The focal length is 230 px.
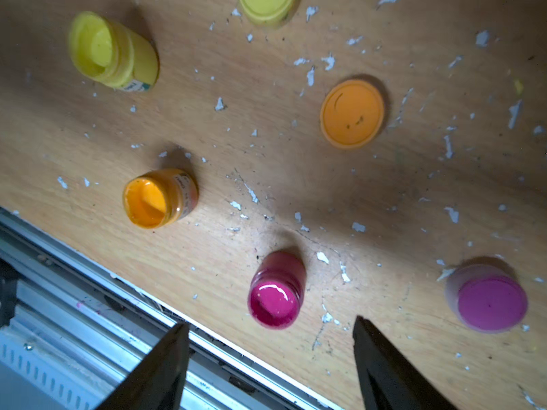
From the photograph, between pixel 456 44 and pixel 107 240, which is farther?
pixel 107 240

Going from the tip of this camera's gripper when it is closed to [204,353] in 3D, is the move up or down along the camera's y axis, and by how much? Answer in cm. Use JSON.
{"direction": "down", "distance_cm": 7.9}

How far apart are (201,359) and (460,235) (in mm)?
220

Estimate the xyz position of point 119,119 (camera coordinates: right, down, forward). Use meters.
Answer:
(-0.111, -0.058, 0.161)

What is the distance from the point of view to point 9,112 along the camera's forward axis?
0.590ft

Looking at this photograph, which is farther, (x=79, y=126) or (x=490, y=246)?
(x=79, y=126)

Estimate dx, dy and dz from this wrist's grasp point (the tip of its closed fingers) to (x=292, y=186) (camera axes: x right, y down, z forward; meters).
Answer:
(0.014, -0.061, 0.050)

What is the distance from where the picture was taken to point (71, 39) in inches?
4.73

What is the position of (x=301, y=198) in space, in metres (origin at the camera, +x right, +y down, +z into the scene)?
(0.018, -0.004, 0.147)

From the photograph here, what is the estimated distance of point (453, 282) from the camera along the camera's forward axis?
0.443 ft

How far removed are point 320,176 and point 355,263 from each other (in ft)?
0.18

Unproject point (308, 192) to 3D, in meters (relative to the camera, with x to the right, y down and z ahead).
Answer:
(0.022, -0.007, 0.145)

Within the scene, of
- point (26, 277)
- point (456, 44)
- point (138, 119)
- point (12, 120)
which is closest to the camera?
point (456, 44)

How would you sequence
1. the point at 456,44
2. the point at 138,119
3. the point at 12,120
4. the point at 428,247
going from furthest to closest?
1. the point at 12,120
2. the point at 138,119
3. the point at 428,247
4. the point at 456,44

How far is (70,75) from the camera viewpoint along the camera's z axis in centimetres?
16.2

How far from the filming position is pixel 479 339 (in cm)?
14.3

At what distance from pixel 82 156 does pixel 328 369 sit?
24.0cm

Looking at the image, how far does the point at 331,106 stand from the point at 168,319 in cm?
22.1

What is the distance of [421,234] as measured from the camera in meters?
0.14

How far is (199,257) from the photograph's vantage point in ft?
0.56

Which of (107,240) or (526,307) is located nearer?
(526,307)

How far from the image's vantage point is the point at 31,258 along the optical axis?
22.0 cm

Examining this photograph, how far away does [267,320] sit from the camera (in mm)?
135

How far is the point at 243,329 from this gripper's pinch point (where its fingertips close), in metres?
0.09

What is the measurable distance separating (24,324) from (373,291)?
333 mm

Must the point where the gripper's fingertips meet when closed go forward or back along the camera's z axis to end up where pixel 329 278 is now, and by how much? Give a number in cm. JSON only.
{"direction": "forward", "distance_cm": 5.8}

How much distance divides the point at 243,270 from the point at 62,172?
16.7 cm
